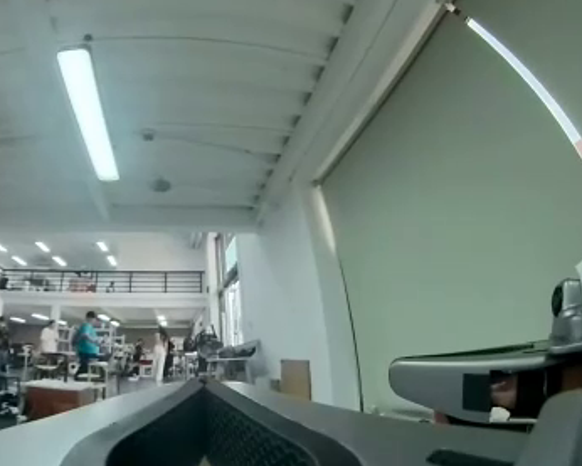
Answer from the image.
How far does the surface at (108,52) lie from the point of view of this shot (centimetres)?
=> approx. 111.0cm
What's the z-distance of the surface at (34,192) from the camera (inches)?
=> approx. 71.6in
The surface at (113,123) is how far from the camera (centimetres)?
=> approx. 156.4cm
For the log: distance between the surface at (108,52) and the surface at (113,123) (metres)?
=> approx. 0.600m
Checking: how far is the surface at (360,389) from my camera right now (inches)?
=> approx. 70.7in
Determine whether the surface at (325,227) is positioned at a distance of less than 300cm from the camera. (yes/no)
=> yes
